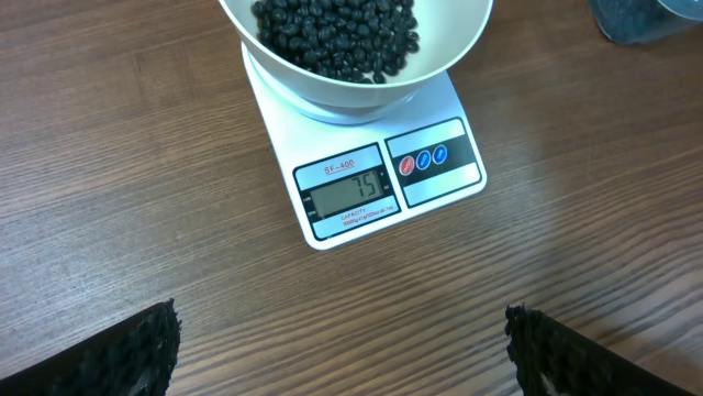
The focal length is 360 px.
Input: So if the display located at x=347, y=193 were to go to where the red button located at x=406, y=168 is, what's that move in the camera's left/right, up/down and forward/back? Use m. Use signs: + is left and down and forward. Answer in JSON.
Output: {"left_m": -0.045, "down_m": -0.018, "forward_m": 0.011}
Input: I'm curious, is the display wider than 0.045 metres? Answer in JSON.
Output: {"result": false}
Input: With the white bowl located at x=453, y=20 as the goal, is the required motion of the display to the left or to the right in the image? Answer in JSON.
Output: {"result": "right"}
Input: In the camera image, is the white bowl located at x=453, y=20 up or down from the red button located at x=406, y=168? Answer in JSON.
Output: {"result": "up"}
Input: If the white bowl located at x=453, y=20 were slid to the blue button located at x=441, y=153, which way would it move in the image, down or up? Answer in JSON.
Output: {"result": "down"}
Input: Hey, in this wrist-cam shot, is the scale located at x=381, y=164 down or up from the white bowl located at x=453, y=20? Answer in JSON.
Output: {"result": "down"}
